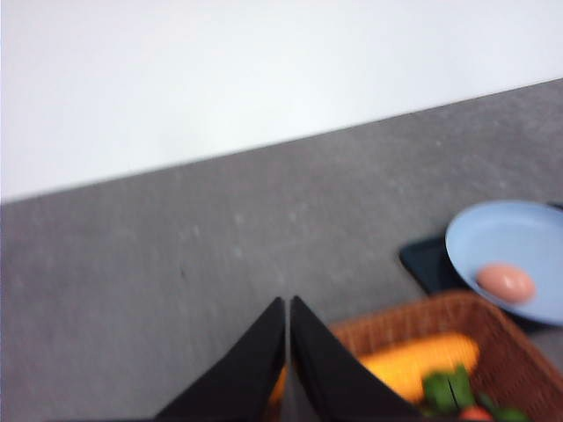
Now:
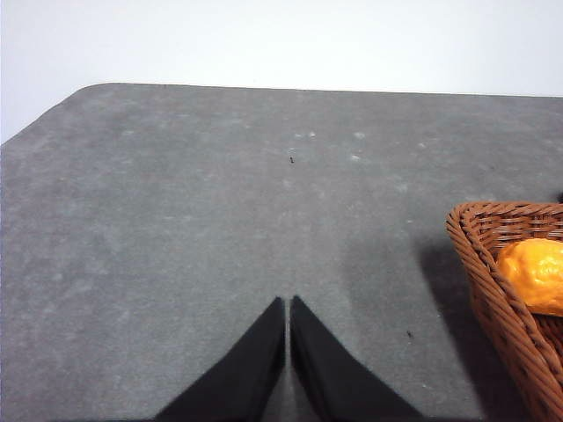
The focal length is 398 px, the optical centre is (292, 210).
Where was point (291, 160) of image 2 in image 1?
[182, 275]
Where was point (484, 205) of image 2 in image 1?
hidden
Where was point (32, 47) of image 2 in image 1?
out of view
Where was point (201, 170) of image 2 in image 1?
[100, 317]
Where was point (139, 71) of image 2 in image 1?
[6, 191]
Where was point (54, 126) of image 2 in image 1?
out of view
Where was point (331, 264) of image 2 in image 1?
hidden
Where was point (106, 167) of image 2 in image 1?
[9, 343]
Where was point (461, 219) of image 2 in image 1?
hidden
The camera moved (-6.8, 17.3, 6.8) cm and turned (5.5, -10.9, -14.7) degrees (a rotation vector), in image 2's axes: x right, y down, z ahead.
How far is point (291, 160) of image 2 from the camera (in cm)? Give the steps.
Same point in image 1: (182, 275)
Lens distortion: small
Without the rotation = (182, 275) rotated by (-5.5, 10.9, 14.7) degrees = (241, 291)
Shift in y = 291 − 160 = 131 px
Pixels from centre = 291 − 210 = 81 px
Depth = (focal length × move down − pixels from centre × move ahead) / shift = (398 × 17.3 − 81 × 6.8) / 131 = (6885.4 − 550.8) / 131 = 6334.6 / 131 = 48.4 cm
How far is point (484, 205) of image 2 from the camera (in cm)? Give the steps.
Same point in image 1: hidden, so can't triangulate
Depth ≈ 28.9 cm
